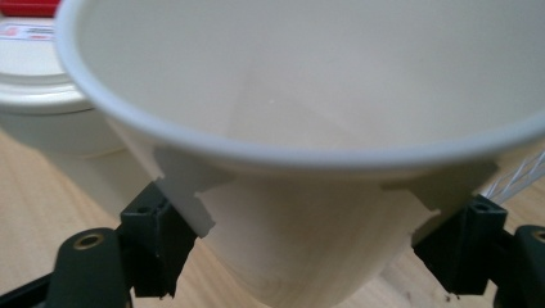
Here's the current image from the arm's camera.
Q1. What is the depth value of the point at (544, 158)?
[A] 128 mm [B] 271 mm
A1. B

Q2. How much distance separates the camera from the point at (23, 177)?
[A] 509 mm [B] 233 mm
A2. B

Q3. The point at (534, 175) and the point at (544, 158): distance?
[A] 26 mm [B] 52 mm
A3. A

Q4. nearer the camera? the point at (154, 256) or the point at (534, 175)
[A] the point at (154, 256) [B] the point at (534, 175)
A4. A

